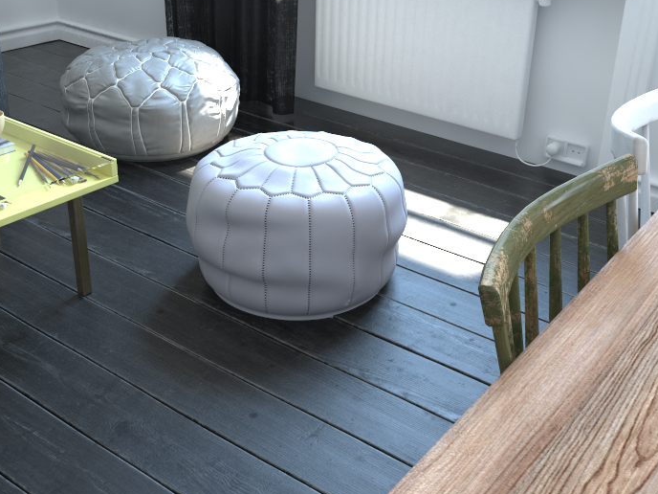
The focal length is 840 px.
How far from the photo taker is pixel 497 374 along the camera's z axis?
81.8 inches

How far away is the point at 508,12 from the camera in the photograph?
118 inches

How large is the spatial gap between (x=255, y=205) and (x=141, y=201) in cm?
89

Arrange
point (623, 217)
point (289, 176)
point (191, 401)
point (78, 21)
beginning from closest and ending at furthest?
point (623, 217) → point (191, 401) → point (289, 176) → point (78, 21)

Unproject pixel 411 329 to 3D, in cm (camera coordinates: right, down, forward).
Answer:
(22, 22, 224)

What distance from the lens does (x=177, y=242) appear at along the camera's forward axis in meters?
2.64

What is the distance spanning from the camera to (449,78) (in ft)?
10.7

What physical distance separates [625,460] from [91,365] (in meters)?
1.56

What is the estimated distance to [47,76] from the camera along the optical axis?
4.08m

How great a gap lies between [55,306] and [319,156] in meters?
0.81

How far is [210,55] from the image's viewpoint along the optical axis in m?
3.32

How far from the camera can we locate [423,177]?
313 cm

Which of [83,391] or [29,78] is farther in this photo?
[29,78]

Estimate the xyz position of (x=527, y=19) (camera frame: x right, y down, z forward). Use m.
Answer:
(0.72, -0.82, 2.97)

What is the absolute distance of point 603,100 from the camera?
3.00 meters

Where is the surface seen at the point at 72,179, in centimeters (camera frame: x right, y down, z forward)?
(-64, -17, 215)

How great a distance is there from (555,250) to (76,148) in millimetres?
10918

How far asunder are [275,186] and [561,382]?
1366 mm

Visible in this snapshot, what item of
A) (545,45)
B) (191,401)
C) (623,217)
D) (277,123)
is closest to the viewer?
(623,217)

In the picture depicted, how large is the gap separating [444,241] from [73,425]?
4.18ft

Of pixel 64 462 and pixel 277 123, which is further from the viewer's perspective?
pixel 277 123

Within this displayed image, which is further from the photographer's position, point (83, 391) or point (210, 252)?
point (210, 252)

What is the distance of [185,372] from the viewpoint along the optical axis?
2.07m
